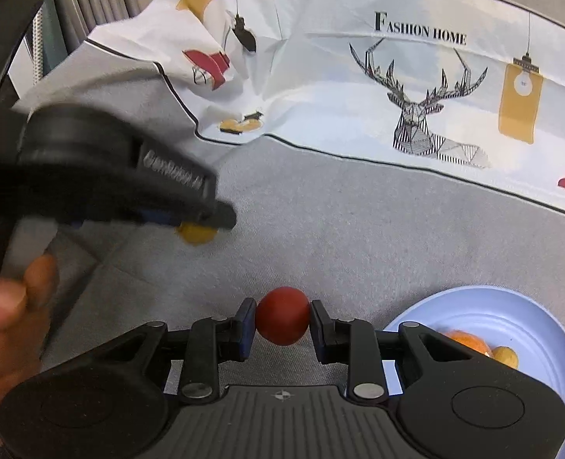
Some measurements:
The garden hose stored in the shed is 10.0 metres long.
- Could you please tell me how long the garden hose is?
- 10.0 metres
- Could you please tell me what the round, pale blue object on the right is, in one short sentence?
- It is a plate.
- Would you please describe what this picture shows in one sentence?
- A black gripper holds a round red object above a grey cloth with a printed white border, beside a light blue plate holding orange and yellow items.
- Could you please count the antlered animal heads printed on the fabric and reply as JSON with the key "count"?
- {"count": 1}
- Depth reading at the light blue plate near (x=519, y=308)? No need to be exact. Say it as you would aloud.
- Sixteen centimetres.
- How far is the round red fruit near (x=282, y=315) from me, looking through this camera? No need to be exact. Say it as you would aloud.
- Thirteen centimetres.
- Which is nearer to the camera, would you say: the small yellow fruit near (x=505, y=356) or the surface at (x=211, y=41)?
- The small yellow fruit near (x=505, y=356).
